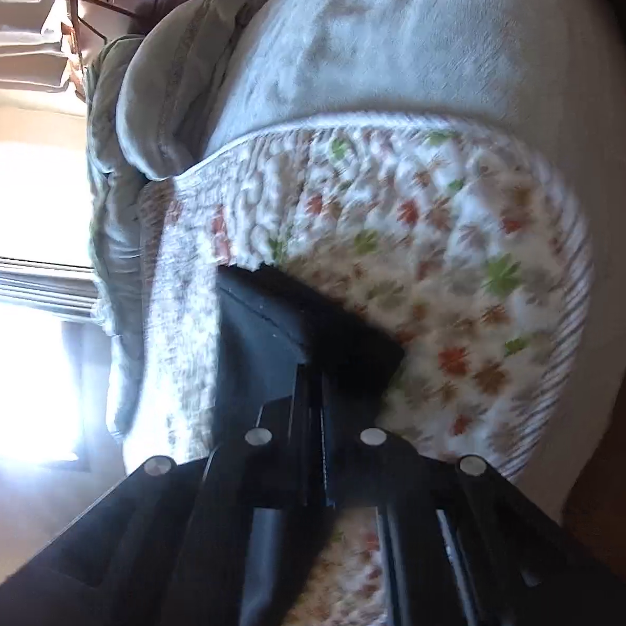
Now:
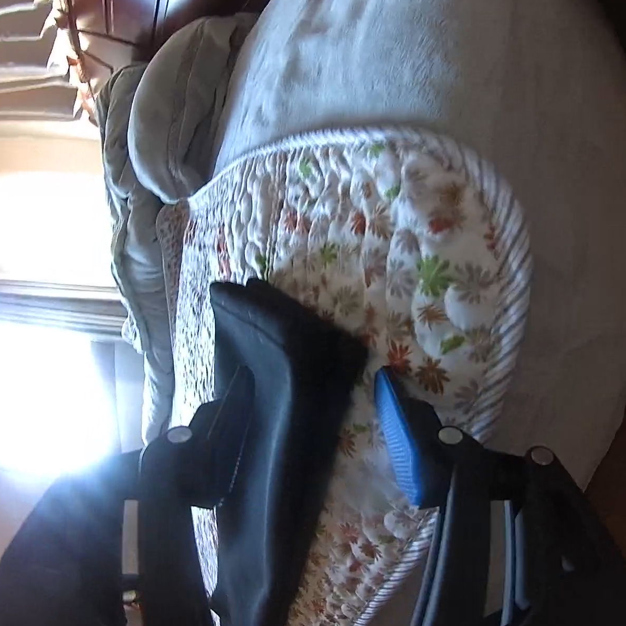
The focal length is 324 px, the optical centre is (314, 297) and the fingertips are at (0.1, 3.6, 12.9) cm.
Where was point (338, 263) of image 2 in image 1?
[378, 253]
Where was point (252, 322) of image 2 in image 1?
[262, 312]
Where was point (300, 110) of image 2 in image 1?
[329, 90]
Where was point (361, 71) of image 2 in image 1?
[412, 57]
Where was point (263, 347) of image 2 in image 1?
[275, 340]
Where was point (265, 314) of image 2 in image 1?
[281, 303]
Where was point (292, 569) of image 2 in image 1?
[296, 576]
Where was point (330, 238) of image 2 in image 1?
[368, 226]
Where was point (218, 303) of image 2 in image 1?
[224, 289]
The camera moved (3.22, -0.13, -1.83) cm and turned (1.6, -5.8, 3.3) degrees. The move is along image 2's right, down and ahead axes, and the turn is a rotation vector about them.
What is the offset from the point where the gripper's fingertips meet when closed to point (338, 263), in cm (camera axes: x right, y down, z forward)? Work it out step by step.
Same point in image 1: (378, 253)
Lens distortion: small
Without the rotation = (378, 253) rotated by (-1.6, 5.8, -3.3) degrees = (410, 257)
Disparity in x = 410 - 338 = 72 px
Pixels from centre = 410 - 314 = 96 px
Depth = (focal length · move right - pixels from centre · move ahead) / disparity = (324 · 3.22 - 96 · (-1.83)) / 72 = (1043.28 - (-175.68)) / 72 = 1218.96 / 72 = 16.9 cm
Right of the camera = (x - centre x) · depth / focal length = (338 - 314) · 16.9 / 324 = 1.3 cm
Down from the camera = (y - centre y) · depth / focal length = (263 - 297) · 16.9 / 324 = -1.8 cm
From the fingertips = (right, down, depth) - fingertips = (1.3, -1.8, 16.9) - (0.1, 3.6, 12.9) = (1.2, -5.4, 4.0) cm
Between the fingers? no
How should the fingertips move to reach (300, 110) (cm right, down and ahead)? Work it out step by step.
Same point in image 1: (329, 90)
Lens distortion: large, but it mostly cancels out here
Without the rotation = (329, 90) rotated by (-1.6, 5.8, -3.3) degrees = (350, 100)
Disparity in x = 350 - 300 = 50 px
Pixels from centre = 350 - 314 = 36 px
Depth = (focal length · move right - pixels from centre · move ahead) / disparity = (324 · 3.22 - 36 · (-1.83)) / 50 = (1043.28 - (-65.88)) / 50 = 1109.16 / 50 = 22.2 cm
Right of the camera ≈ -1.1 cm
Down from the camera ≈ -14.6 cm
From the fingertips = (right, down, depth) - fingertips = (-1.1, -14.6, 22.2) - (0.1, 3.6, 12.9) = (-1.2, -18.2, 9.3) cm
Between the fingers? no
